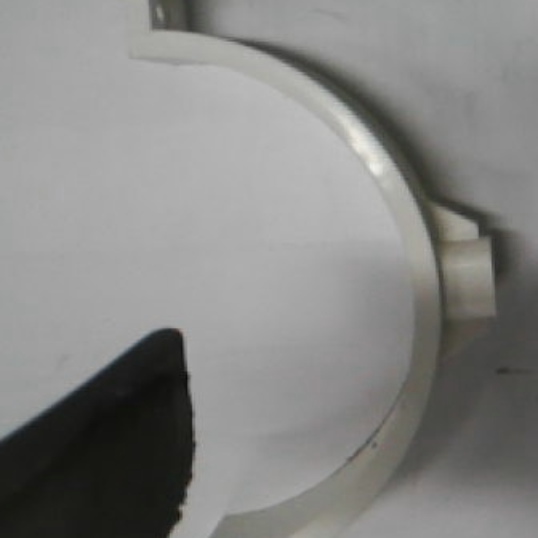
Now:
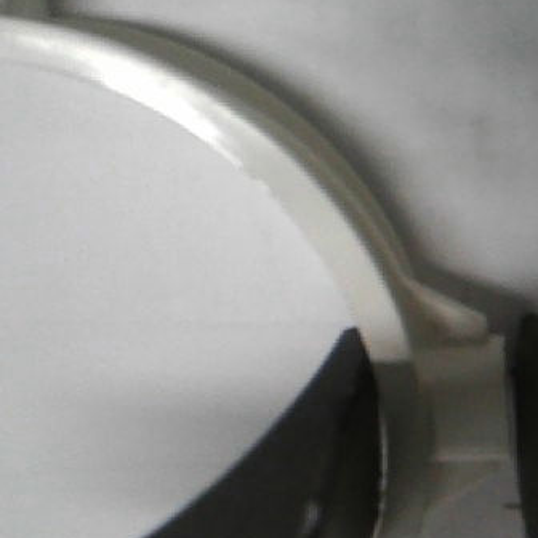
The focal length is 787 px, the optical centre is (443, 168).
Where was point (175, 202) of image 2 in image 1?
[268, 158]
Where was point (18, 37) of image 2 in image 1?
[183, 42]
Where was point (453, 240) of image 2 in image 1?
[454, 177]
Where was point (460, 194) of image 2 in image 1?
[457, 145]
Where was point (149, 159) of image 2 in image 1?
[252, 129]
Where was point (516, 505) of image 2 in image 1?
[505, 369]
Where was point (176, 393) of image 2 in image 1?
[268, 291]
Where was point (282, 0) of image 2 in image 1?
[338, 22]
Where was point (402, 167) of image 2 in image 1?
[418, 128]
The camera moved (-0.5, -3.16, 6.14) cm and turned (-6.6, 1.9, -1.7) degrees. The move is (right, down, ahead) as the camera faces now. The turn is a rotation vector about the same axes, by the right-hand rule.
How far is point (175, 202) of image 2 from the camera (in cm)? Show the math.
Same point in image 1: (268, 158)
Lens distortion: small
Without the rotation = (268, 158) rotated by (6.6, -1.9, 1.7) degrees = (240, 61)
Disparity in y = 61 − 202 = -141 px
Pixels from centre = 61 − 168 = -107 px
Depth = (focal length × move down − pixels from centre × move ahead) ÷ disparity = (787 × (-3.16) − (-107) × 6.14) ÷ (-141) = (-2486.92 − (-656.98)) ÷ (-141) = -1829.94 ÷ (-141) = 13.0 cm
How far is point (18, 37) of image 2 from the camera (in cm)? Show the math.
Same point in image 1: (183, 42)
Lens distortion: small
Without the rotation = (183, 42) rotated by (6.6, -1.9, 1.7) degrees = (152, -64)
Disparity in x = 152 − 18 = 134 px
Pixels from centre = 152 − 443 = -291 px
Depth = (focal length × move right − pixels from centre × move ahead) ÷ disparity = (787 × (-0.5) − (-291) × 6.14) ÷ 134 = (-393.5 − (-1786.74)) ÷ 134 = 1393.24 ÷ 134 = 10.4 cm
